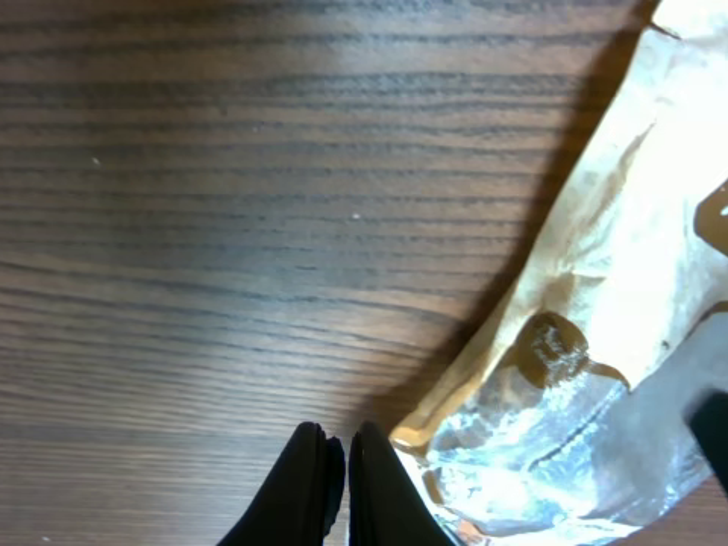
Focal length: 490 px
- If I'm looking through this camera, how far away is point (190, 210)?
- ~14 centimetres
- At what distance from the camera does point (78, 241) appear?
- ~14 centimetres
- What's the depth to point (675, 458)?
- ~20 centimetres
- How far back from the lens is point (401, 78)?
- ~13 centimetres
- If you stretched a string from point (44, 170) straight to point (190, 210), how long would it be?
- ~4 centimetres
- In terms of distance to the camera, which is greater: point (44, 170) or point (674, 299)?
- point (674, 299)
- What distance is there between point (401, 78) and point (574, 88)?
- ~5 centimetres
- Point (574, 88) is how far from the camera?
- ~14 centimetres
